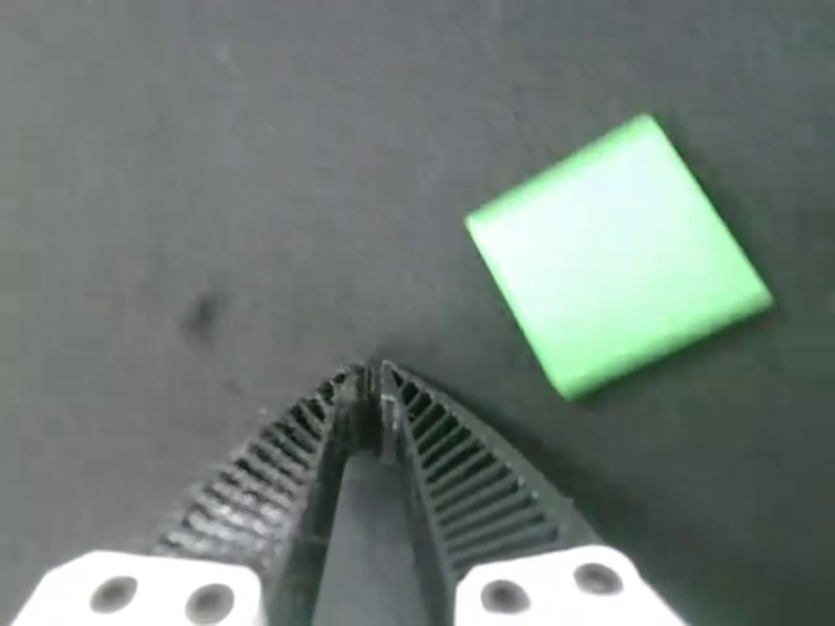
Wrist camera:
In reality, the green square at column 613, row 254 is 4.2 centimetres wide.
